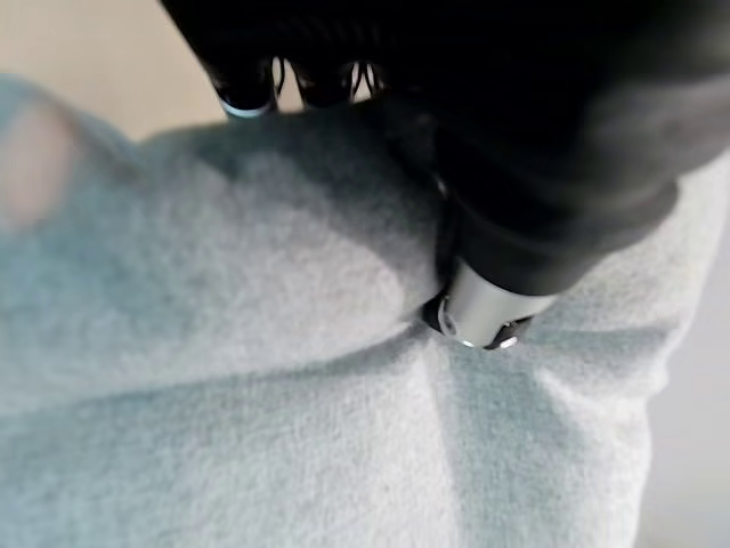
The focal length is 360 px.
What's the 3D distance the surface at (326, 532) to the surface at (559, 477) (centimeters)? Around 6.9cm.
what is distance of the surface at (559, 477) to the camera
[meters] The depth is 0.106m.
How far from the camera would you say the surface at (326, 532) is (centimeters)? Close to 8.4cm.
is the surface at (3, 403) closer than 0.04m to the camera Nope.
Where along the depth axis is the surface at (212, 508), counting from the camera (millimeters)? 83mm or so.
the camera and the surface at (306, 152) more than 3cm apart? Yep.
